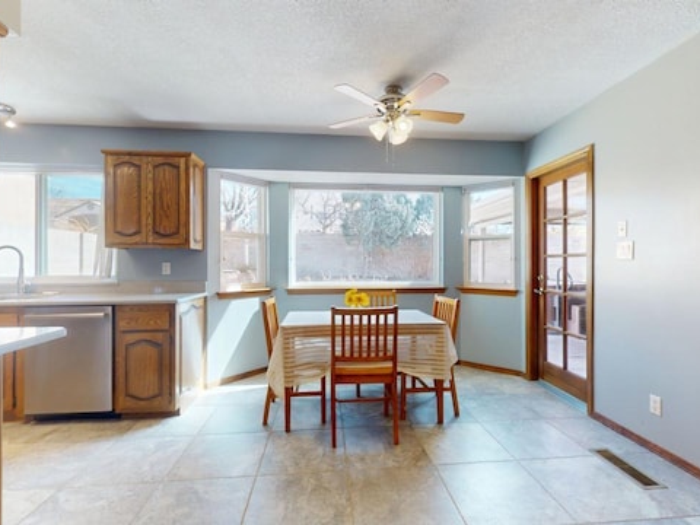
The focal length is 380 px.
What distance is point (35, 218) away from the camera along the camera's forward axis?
3473mm

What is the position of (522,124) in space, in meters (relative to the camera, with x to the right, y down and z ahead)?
(1.59, -1.26, 3.43)

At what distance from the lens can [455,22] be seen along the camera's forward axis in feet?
6.48

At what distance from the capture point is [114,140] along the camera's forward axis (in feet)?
11.5

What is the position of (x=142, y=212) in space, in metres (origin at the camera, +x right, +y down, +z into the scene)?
(-1.70, -0.41, 3.13)

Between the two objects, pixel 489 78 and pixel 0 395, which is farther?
pixel 489 78

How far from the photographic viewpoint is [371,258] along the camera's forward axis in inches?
170

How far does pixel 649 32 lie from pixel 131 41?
2892mm

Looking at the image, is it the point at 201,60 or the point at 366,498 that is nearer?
the point at 366,498

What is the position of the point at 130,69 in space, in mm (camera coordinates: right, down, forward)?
(-1438, -1269, 2504)

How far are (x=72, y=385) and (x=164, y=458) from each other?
3.50 feet

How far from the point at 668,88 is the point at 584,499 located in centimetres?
236

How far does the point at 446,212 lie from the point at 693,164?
2382mm

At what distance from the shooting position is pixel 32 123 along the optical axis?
11.2ft

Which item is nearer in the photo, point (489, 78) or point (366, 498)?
point (366, 498)

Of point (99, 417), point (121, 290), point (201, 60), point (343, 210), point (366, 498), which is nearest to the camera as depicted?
point (366, 498)

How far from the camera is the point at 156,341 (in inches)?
113

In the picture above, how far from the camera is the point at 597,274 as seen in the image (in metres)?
2.80

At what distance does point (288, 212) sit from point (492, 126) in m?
2.24

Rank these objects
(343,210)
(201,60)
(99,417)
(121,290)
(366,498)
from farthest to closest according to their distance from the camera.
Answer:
(343,210) → (121,290) → (99,417) → (201,60) → (366,498)

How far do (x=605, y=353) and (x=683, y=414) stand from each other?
65cm

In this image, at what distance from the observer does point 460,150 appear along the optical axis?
385 cm

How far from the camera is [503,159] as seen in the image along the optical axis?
12.7 feet
